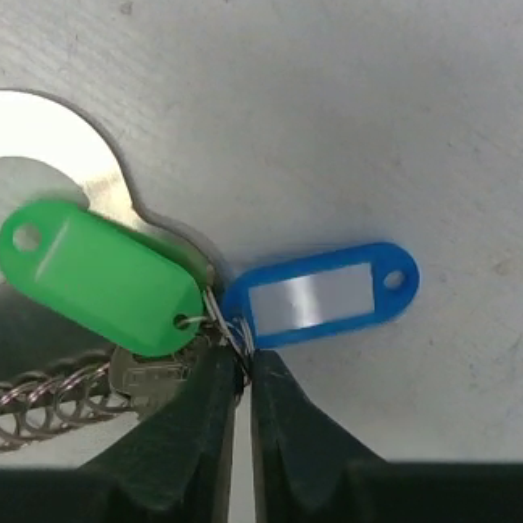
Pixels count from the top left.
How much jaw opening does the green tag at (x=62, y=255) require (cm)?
2.6 cm
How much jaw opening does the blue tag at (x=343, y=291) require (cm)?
2.1 cm
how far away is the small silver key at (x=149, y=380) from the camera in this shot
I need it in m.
Estimated at 0.163 m.
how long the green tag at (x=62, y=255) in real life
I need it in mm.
Roughly 51 mm.
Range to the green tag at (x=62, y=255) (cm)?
It's about 14.6 cm away.
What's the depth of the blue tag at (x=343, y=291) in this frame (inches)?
6.0 in or so.
